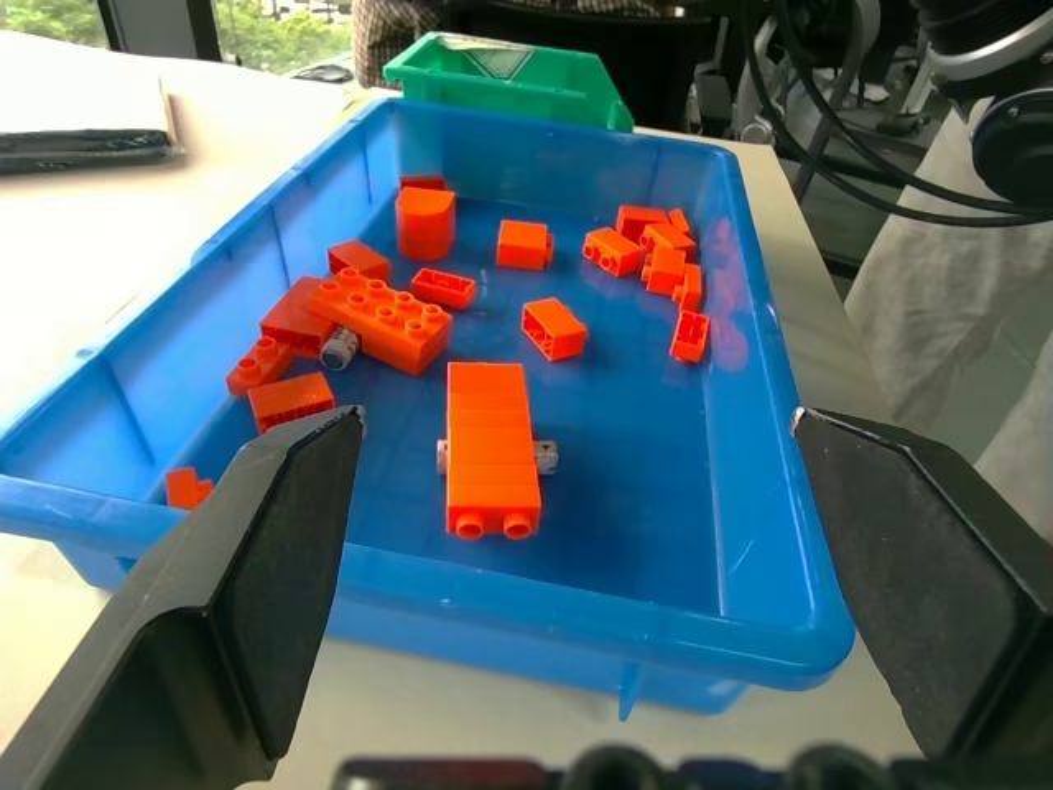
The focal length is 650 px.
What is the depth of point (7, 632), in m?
0.19
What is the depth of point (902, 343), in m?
0.91
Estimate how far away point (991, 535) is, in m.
0.07
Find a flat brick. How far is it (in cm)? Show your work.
Pixel: (491, 450)
Edges: (441, 454), (534, 445)
Size in the image = √((534 − 441)² + (454 − 445)²) = 93 px
Physical size ≈ 3.2 cm
Distance = focal length × physical size ÷ size in the image = 650 × 3.2 ÷ 93 = 22.4 cm
